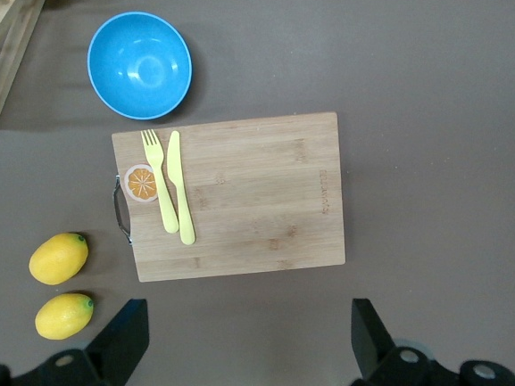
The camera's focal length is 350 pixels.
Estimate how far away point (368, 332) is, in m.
0.122
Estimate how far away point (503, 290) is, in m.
0.571
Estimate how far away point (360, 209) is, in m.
0.542
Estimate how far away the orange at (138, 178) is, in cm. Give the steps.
True span ≈ 5.5 cm
Edges: (137, 165), (142, 201)
Apparent span = √((142 - 137)² + (201 - 165)²) = 36 px
Distance from the camera = focal length × true span / apparent span = 350 × 5.5 / 36 = 53.5 cm
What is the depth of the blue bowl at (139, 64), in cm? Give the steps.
True span ≈ 13.6 cm
Edges: (139, 12), (139, 119)
Apparent span = 119 - 12 = 107 px
Distance from the camera = focal length × true span / apparent span = 350 × 13.6 / 107 = 44.5 cm
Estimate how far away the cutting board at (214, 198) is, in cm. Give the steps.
True span ≈ 32.4 cm
Edges: (127, 207), (341, 187)
Apparent span = √((341 - 127)² + (207 - 187)²) = 215 px
Distance from the camera = focal length × true span / apparent span = 350 × 32.4 / 215 = 52.7 cm
